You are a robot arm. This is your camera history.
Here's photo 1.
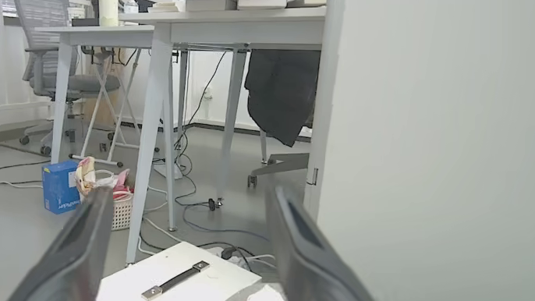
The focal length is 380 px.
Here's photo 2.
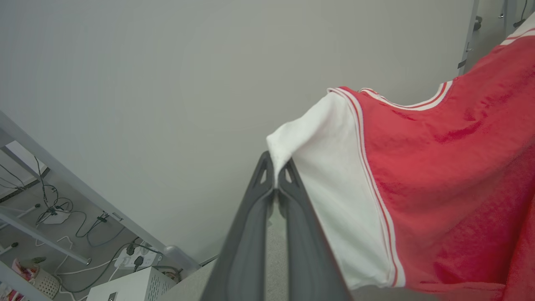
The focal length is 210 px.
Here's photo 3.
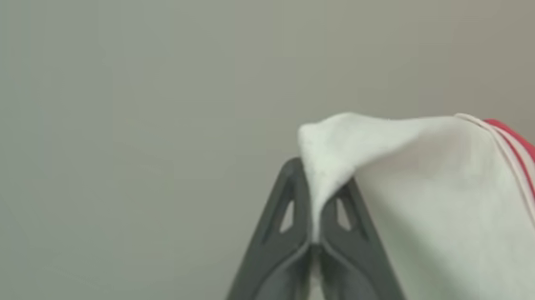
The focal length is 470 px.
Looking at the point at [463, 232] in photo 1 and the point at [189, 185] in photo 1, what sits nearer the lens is the point at [463, 232] in photo 1.
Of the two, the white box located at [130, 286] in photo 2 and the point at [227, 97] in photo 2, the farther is the white box located at [130, 286] in photo 2.
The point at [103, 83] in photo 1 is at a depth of 7 ft.
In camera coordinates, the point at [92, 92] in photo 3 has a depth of 1 ft.
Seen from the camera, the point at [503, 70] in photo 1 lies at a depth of 2 ft.
